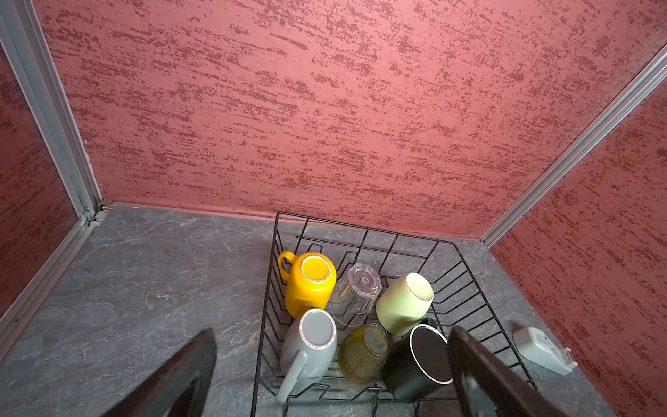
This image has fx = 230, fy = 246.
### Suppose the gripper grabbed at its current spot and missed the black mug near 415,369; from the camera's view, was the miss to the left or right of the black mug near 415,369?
left

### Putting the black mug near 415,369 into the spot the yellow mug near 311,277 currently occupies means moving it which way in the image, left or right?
left

